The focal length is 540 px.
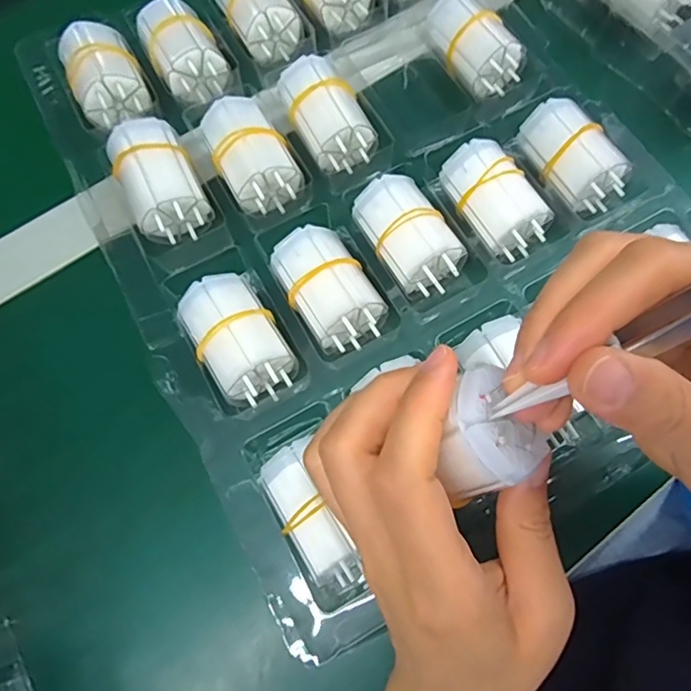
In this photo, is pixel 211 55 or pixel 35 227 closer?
pixel 211 55

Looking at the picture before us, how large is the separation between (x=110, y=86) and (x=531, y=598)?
0.34 m

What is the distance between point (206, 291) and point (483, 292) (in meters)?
0.15

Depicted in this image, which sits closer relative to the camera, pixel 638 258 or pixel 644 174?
pixel 638 258

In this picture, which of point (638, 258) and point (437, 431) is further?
point (437, 431)

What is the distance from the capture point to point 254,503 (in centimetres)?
24.2

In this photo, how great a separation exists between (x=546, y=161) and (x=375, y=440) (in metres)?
0.21

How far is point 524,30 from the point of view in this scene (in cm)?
32.2

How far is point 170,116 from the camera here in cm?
34.4

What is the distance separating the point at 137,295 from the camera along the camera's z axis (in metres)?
0.28

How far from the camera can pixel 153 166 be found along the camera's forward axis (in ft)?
0.98

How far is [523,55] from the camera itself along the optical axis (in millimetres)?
319

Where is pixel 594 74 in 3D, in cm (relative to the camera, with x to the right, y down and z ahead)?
(16.9, -18.1, 34.8)

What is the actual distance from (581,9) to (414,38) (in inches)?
4.62

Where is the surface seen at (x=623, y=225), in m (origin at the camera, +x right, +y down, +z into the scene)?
(0.148, -0.063, 0.271)

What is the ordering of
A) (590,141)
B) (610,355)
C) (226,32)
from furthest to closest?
(226,32)
(590,141)
(610,355)

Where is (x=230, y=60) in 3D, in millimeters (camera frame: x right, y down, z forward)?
(-68, -175, 348)

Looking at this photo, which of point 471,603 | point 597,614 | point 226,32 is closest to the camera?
point 471,603

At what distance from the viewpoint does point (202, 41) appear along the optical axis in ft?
1.11

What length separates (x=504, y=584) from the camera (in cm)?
17.3

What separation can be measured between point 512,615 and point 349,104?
268 mm

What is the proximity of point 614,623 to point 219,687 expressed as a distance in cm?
22.4

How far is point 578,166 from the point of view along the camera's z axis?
0.914 ft
